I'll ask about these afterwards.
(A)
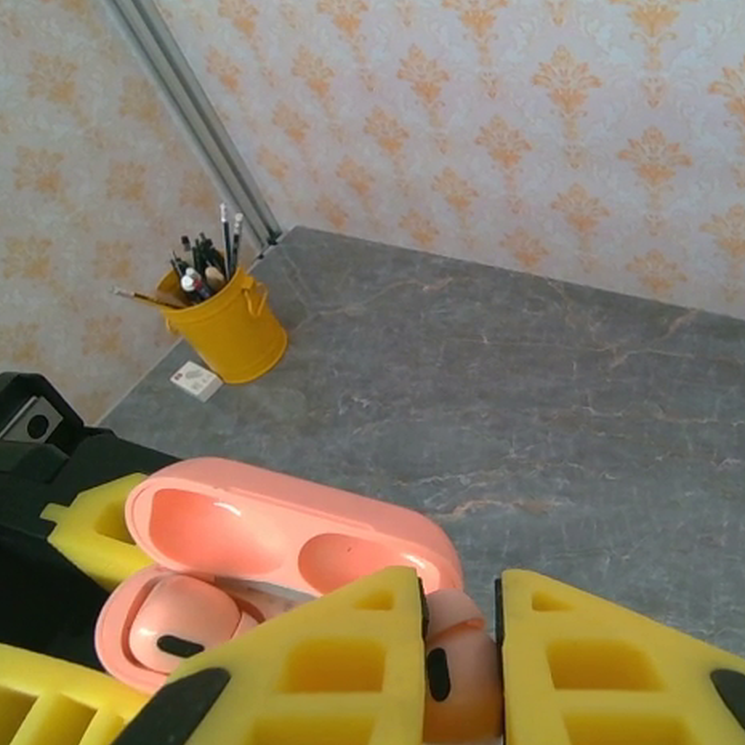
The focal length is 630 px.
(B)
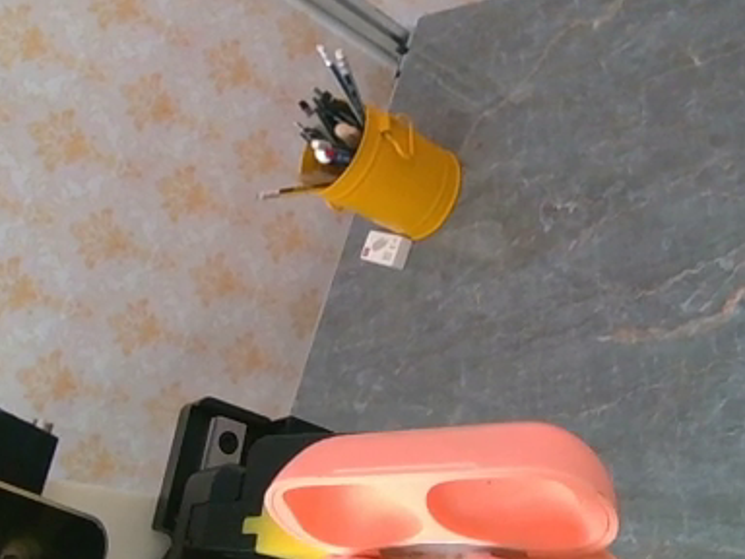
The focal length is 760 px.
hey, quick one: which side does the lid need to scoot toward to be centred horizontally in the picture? Left
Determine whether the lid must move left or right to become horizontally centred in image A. Right
